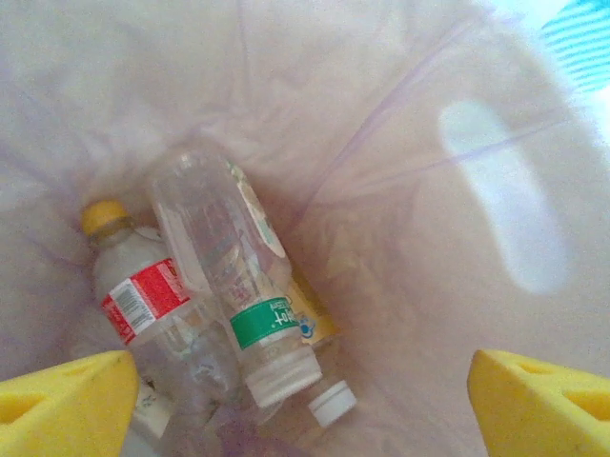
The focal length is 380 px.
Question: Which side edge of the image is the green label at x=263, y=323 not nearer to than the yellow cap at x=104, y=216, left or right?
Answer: left

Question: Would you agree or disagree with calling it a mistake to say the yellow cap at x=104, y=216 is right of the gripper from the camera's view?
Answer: agree

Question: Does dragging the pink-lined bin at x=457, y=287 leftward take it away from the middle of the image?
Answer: no

